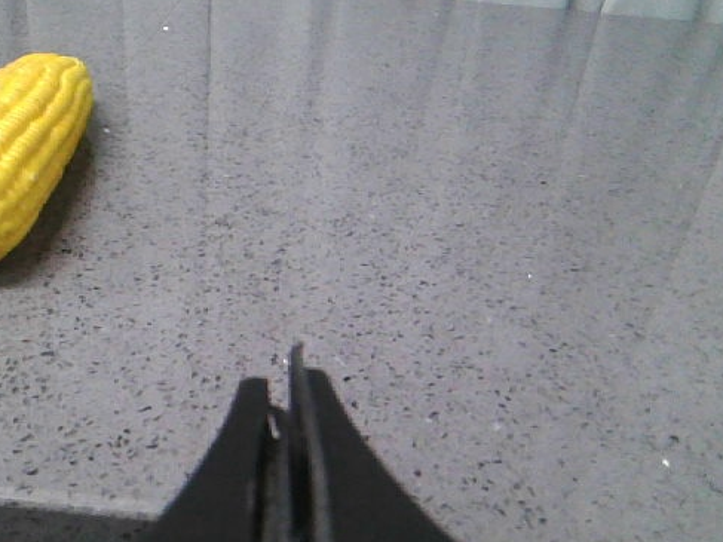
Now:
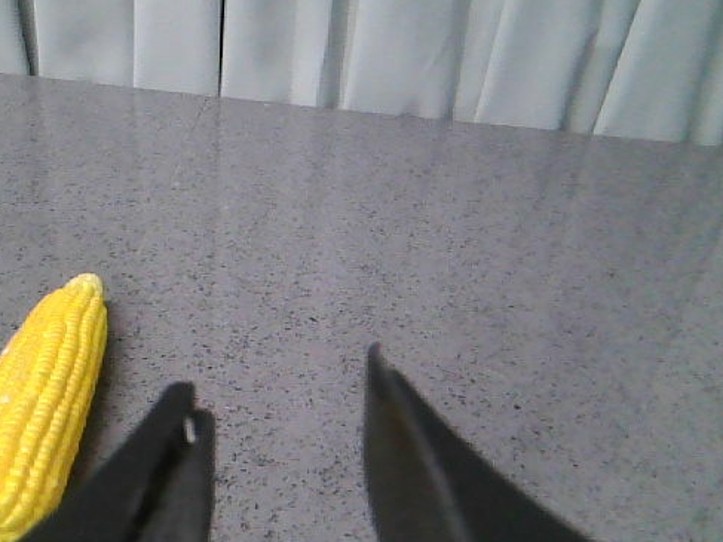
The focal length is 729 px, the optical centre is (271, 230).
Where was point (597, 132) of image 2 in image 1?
[605, 11]
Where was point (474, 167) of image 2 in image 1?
[481, 30]
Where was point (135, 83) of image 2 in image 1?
out of view
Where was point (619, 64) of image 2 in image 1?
out of view
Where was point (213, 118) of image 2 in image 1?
out of view
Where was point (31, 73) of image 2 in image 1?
out of view
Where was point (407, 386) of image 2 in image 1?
on the gripper
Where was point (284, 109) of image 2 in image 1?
out of view
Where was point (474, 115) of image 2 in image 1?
out of view
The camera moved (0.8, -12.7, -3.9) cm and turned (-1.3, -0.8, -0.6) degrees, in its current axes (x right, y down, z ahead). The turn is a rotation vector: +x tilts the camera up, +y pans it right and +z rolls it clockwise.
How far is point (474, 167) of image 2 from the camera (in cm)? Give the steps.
Same point in image 1: (481, 30)
Lens distortion: small
With the camera's turn undone = (481, 30) rotated by (1.3, 0.8, 0.6) degrees = (496, 14)
Disparity in y = 14 - 167 = -153 px
Pixels from centre = 14 - 230 = -216 px
Depth = (focal length × move down - pixels from centre × move ahead) / disparity = (729 × (-12.7) - (-216) × (-3.9)) / (-153) = (-9258.3 - 842.4) / (-153) = -10100.7 / (-153) = 66.0 cm
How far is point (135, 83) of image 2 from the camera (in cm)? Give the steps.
Same point in image 1: out of view, so can't triangulate
Depth ≈ 76.0 cm
